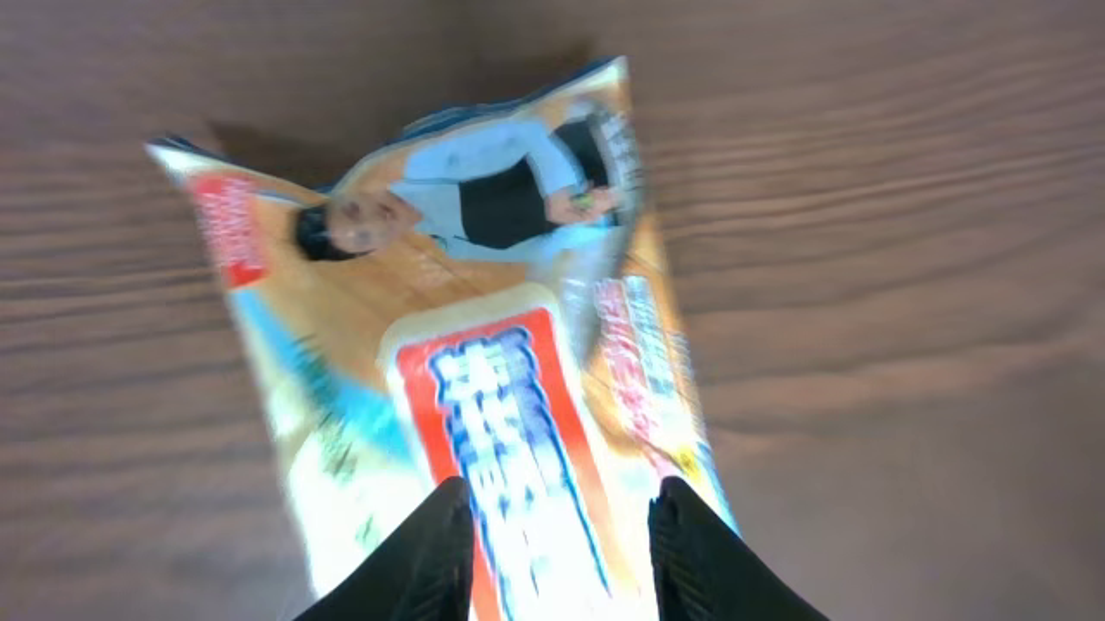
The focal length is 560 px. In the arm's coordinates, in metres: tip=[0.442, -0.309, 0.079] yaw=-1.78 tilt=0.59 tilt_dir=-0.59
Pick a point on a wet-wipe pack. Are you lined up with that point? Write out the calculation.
Wet-wipe pack: at (451, 302)
Going straight down, the gripper lands at: (505, 458)
Error right in the image: about -0.014 m
Error up in the image: about 0.039 m
Image right, in the arm's axes = (cos(yaw), sin(yaw)) = (cos(-1.78), sin(-1.78)) = (-0.208, -0.978)
Image up, in the arm's axes = (-sin(yaw), cos(yaw)) = (0.978, -0.208)
Move = error right * image right + error up * image up = -0.014 * (-0.208, -0.978) + 0.039 * (0.978, -0.208) = (0.041, 0.006) m
Target = tip + move = (0.442, -0.309) + (0.041, 0.006) = (0.483, -0.303) m
Distance to move = sqrt(0.041^2 + 0.006^2) = 0.041 m
Lined up (within 0.02 m)? 0.041 >= 0.02, so no
